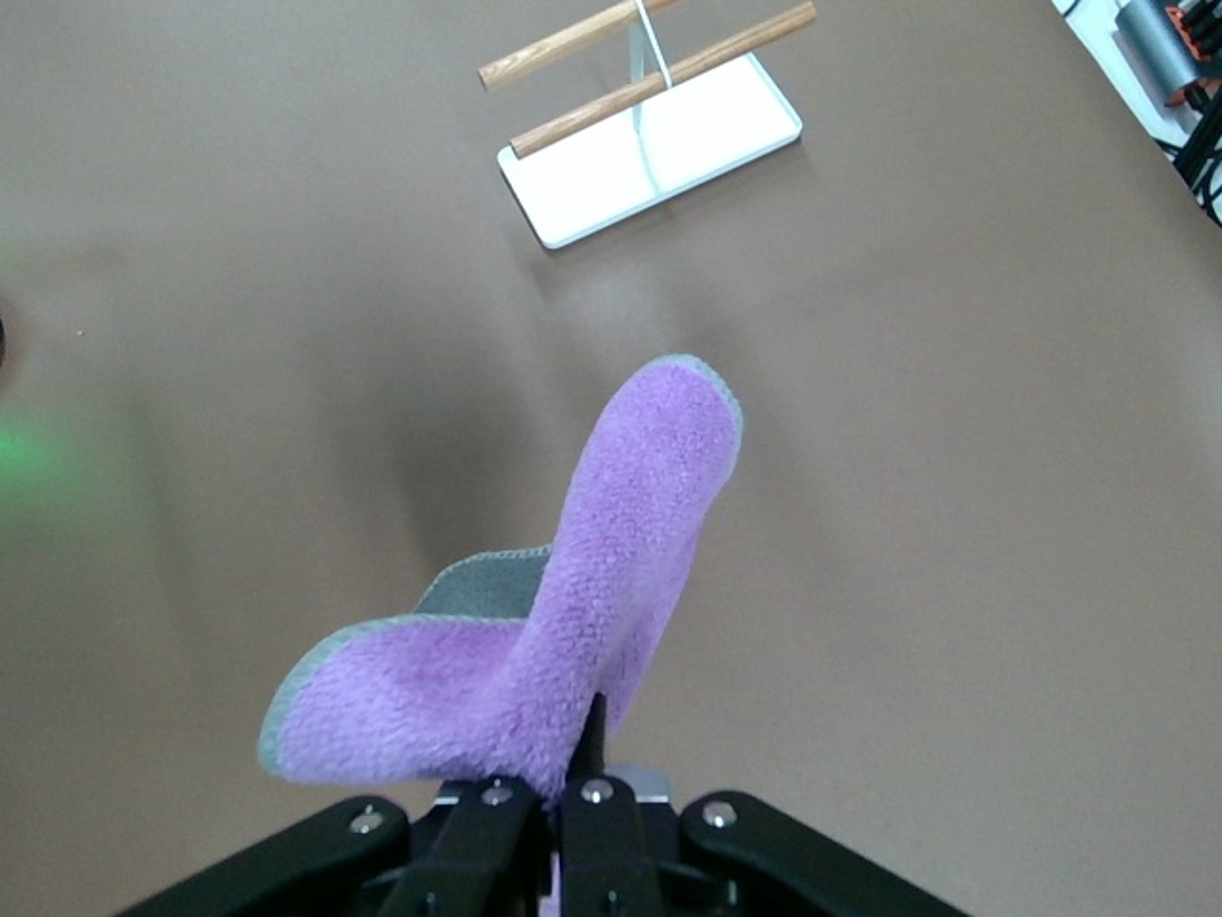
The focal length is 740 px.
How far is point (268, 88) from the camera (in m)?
0.674
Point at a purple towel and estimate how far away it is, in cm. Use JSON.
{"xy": [472, 686], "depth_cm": 14.6}
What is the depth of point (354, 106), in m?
0.663
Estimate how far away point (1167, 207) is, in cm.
58.7
